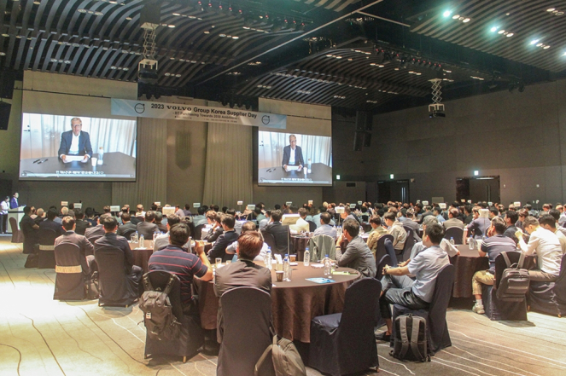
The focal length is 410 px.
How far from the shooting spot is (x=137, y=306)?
5622 millimetres

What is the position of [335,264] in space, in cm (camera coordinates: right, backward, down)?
(61, -475, 89)

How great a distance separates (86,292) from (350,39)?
7.84m

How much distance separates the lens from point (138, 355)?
3915 millimetres

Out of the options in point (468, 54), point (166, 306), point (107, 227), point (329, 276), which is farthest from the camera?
point (468, 54)

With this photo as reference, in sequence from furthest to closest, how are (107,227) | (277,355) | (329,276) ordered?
(107,227)
(329,276)
(277,355)

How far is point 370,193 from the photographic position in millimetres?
20001

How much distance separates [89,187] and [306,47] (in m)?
8.43

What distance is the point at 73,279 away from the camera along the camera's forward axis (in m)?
5.83

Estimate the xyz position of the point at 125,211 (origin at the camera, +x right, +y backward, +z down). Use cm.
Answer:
(-420, -1096, 61)

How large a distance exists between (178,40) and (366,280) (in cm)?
925

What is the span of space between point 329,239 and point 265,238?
1515mm

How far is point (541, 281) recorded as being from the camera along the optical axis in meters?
5.34

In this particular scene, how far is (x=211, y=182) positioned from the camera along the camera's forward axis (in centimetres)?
1553

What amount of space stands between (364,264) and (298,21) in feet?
21.1

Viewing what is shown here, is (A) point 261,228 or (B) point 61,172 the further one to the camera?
(B) point 61,172

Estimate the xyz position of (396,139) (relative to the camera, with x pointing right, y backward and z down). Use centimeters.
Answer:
(528, -1913, -226)

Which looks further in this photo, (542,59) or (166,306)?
(542,59)

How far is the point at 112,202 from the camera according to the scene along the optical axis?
13790 mm

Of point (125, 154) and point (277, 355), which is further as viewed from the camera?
point (125, 154)

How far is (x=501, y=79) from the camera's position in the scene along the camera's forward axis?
1362cm

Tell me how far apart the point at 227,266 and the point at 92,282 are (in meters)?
4.83

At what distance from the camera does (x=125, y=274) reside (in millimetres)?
5562
